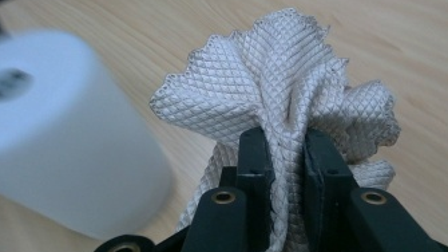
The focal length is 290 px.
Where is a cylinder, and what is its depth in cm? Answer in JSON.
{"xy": [55, 138], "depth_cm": 13.0}
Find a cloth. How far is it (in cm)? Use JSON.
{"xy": [289, 98], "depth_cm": 10.3}
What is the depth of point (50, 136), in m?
0.127
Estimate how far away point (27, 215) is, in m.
0.230
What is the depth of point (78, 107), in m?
0.136
